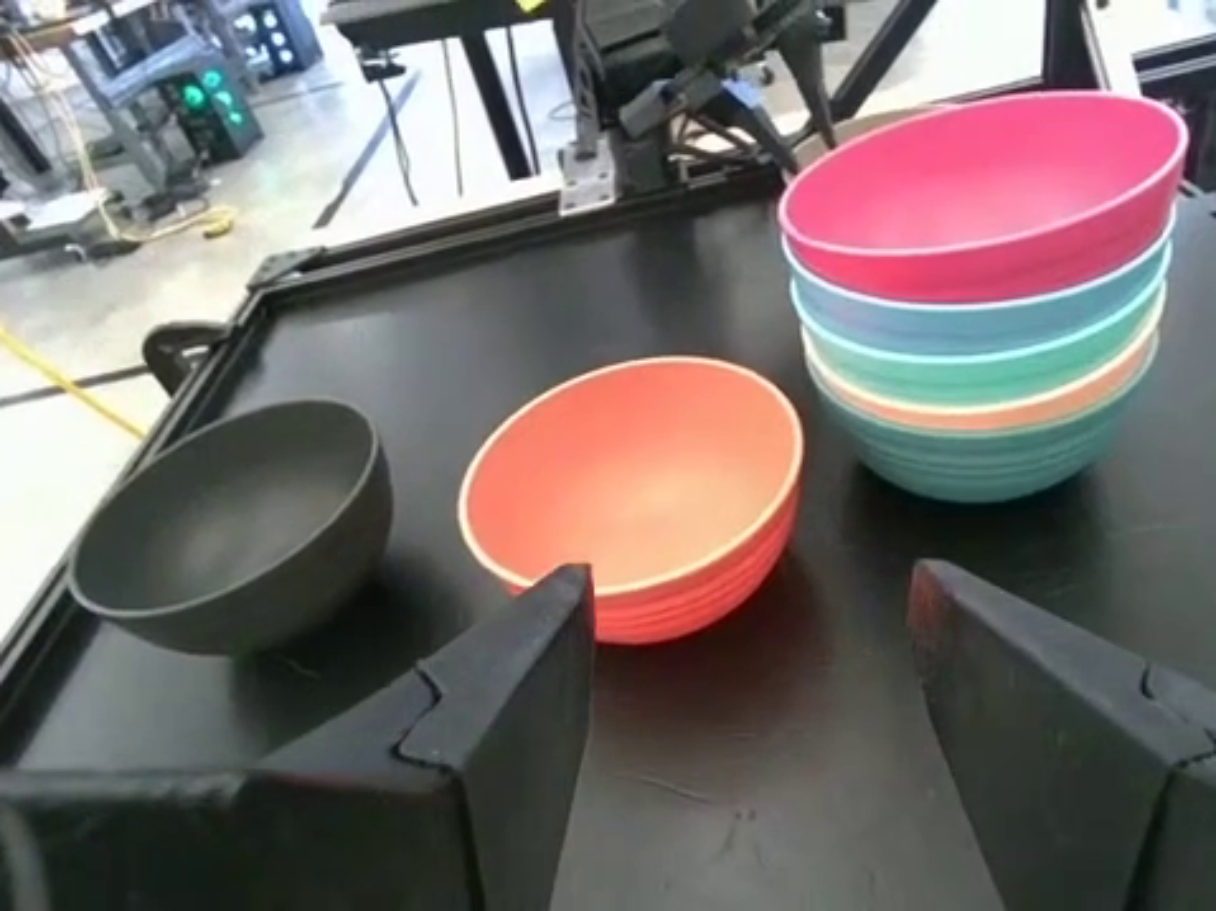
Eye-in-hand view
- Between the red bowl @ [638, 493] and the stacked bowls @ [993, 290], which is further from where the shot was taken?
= red bowl
